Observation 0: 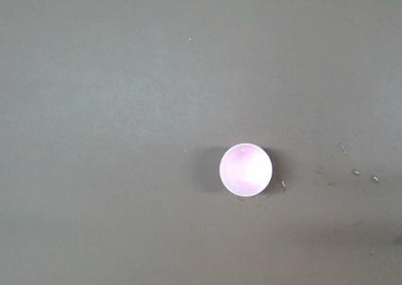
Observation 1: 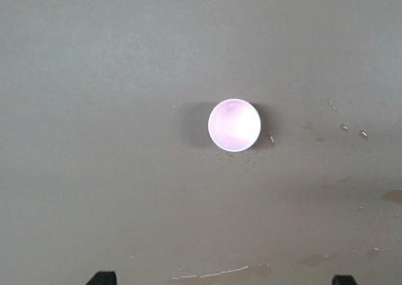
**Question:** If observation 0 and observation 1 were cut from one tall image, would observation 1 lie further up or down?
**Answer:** down

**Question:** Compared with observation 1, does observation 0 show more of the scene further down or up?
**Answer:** up

